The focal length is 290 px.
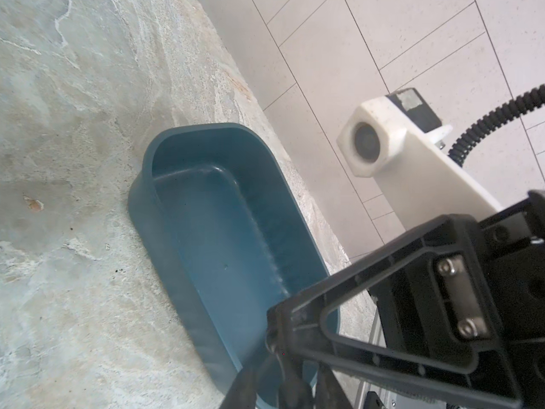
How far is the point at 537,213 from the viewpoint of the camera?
0.098m

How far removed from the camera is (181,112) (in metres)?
0.349

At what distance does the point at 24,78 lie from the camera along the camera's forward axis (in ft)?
0.792

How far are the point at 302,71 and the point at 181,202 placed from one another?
12.78 inches

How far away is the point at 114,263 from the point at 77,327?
50 mm

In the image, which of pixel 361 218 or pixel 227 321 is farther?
pixel 361 218

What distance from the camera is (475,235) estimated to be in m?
0.112

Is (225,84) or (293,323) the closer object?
(293,323)

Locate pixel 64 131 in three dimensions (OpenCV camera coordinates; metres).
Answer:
(-0.172, -0.056, 0.248)

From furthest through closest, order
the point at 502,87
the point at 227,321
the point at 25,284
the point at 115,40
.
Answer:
the point at 502,87 → the point at 115,40 → the point at 227,321 → the point at 25,284

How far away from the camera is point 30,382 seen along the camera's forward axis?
178mm

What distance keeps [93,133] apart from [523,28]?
19.99 inches

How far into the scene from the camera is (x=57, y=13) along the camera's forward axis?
0.926 ft

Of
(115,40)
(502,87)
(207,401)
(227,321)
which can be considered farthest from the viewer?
(502,87)

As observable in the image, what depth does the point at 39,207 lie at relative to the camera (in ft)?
0.710

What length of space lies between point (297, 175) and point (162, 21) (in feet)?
0.903

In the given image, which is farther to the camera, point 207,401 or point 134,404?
point 207,401

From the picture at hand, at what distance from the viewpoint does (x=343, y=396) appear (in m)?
0.075

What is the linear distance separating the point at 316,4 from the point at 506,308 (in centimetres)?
47.8

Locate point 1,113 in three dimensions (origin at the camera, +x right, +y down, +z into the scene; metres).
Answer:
(-0.197, -0.062, 0.222)

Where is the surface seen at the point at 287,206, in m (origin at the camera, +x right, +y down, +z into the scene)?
(0.018, 0.004, 0.340)

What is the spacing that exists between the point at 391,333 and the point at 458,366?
1.33 inches

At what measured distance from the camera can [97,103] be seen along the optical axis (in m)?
0.278
